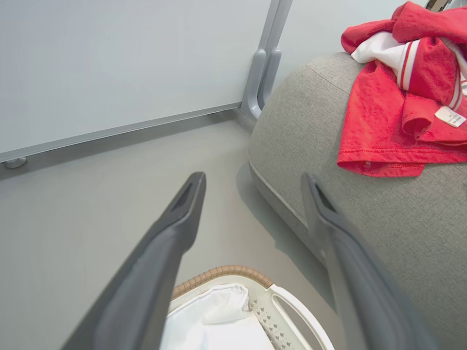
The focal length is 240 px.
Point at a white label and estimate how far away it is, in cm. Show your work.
Pixel: (446, 114)
Endpoints: (439, 109), (461, 124)
Apparent span = sqrt((461 - 439)^2 + (124 - 109)^2) = 27 px
Real span: about 3.0 cm
Depth = focal length * real span / apparent span = 240 * 3.0 / 27 = 26.7 cm
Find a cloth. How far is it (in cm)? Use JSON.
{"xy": [422, 47], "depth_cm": 27.9}
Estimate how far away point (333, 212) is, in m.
0.080
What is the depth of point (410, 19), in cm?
29.2
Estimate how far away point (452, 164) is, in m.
0.264
